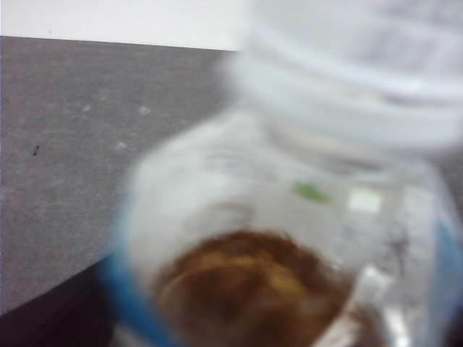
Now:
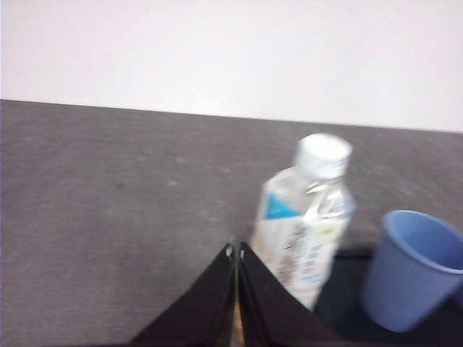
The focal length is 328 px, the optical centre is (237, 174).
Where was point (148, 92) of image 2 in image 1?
[114, 15]
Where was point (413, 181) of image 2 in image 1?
out of view
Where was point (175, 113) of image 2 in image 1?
[155, 46]
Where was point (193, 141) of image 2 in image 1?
[170, 83]
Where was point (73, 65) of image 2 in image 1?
out of view
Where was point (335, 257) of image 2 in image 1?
hidden
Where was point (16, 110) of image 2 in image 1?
out of view
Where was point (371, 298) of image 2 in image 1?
out of view
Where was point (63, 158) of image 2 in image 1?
out of view
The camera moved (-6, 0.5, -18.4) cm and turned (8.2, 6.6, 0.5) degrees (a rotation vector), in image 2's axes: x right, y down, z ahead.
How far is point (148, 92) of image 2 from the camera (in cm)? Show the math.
Same point in image 1: (114, 15)
Lens distortion: small
With the camera's turn undone = (114, 15) rotated by (-8.2, -6.6, -0.5) degrees = (76, 64)
Shift in x = 76 - 148 = -72 px
Pixels from centre = 76 - 237 = -161 px
Depth = (focal length * move right - pixels from centre * move ahead) / shift = (328 * (-6) - (-161) * (-18.4)) / (-72) = (-1968 - 2962.4) / (-72) = -4930.4 / (-72) = 68.5 cm
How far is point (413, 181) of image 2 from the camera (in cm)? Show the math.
Same point in image 1: out of view, so can't triangulate
Depth by eye ≈ 64.3 cm
